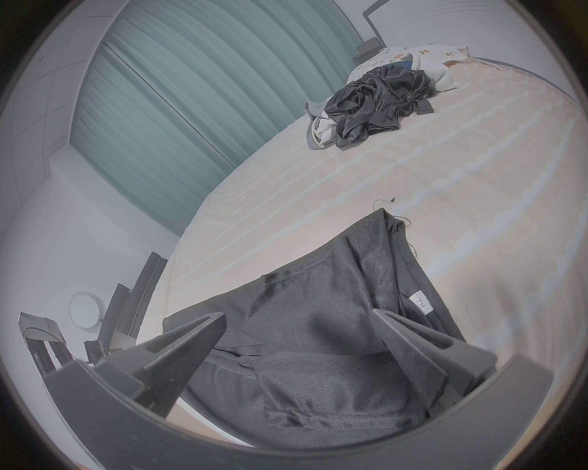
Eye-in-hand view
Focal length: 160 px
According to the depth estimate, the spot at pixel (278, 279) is 19.8 centimetres from the camera.
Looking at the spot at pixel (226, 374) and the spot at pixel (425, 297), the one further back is the spot at pixel (226, 374).
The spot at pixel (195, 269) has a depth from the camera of 46.3 centimetres.
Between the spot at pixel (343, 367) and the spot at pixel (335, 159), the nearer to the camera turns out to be the spot at pixel (343, 367).
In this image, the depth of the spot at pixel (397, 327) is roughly 6.4 centimetres.
